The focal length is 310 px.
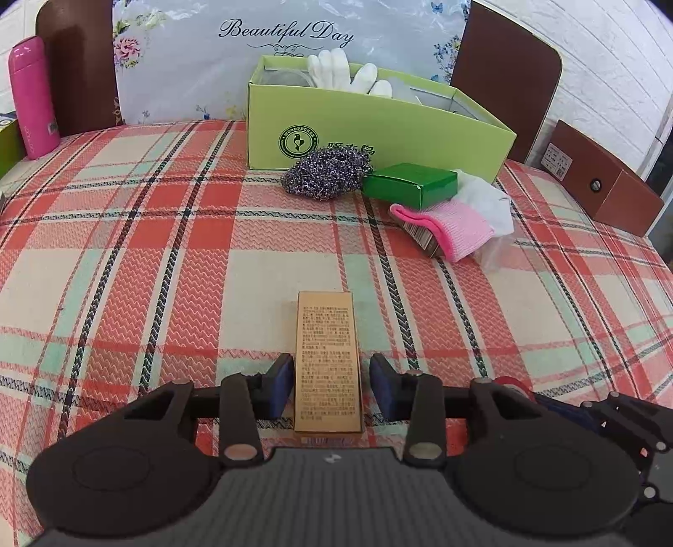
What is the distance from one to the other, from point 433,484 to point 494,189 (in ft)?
0.907

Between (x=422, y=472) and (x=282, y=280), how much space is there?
16.4 centimetres

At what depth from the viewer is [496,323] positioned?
212 millimetres

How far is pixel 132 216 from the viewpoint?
220 mm

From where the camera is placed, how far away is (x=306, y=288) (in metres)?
0.203

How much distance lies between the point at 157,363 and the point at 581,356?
0.322m

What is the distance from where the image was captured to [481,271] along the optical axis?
0.248 metres

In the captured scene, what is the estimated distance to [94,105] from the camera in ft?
1.008

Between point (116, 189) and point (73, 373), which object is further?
point (116, 189)

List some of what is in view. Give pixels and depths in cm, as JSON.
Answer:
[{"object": "plaid tablecloth", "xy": [168, 261], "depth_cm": 19.8}, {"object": "gold carton", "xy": [328, 361], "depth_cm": 13.7}, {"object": "steel scourer", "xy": [325, 175], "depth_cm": 24.5}, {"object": "pink glove", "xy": [445, 229], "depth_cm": 21.6}, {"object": "green box", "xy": [379, 121], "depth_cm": 25.4}, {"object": "small green packet", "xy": [410, 185], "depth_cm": 21.9}]

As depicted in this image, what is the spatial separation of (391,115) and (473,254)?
0.144m

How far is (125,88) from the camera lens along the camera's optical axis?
0.306 m

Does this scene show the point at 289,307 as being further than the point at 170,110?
No

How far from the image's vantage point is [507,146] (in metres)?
0.280

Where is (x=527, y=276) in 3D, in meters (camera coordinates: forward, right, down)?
(0.259, 0.187, -0.008)

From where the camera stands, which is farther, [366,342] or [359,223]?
[359,223]

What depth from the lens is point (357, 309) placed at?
19.8 centimetres

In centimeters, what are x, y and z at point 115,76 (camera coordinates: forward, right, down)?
(28.5, -30.5, -29.4)
